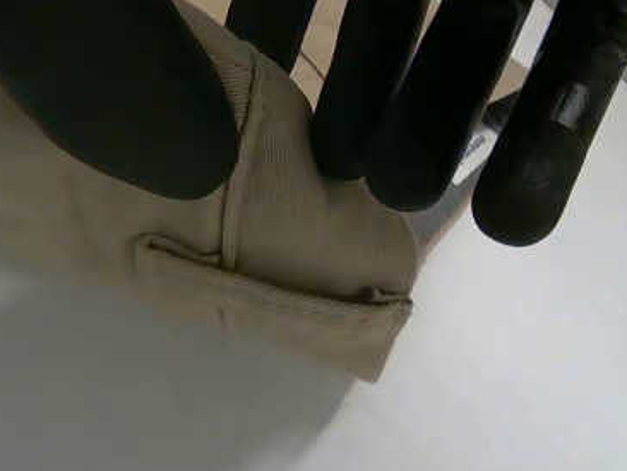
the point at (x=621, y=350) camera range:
13 in
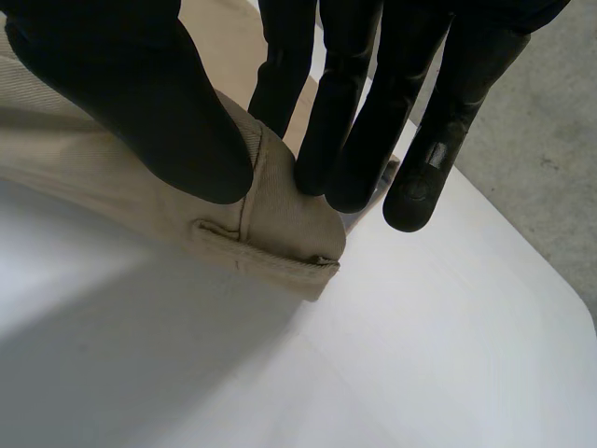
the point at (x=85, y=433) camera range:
6 in
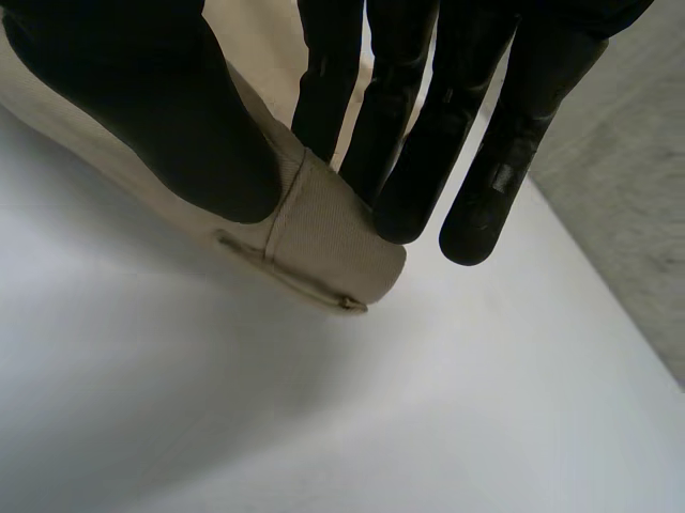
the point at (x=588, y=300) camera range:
20 in
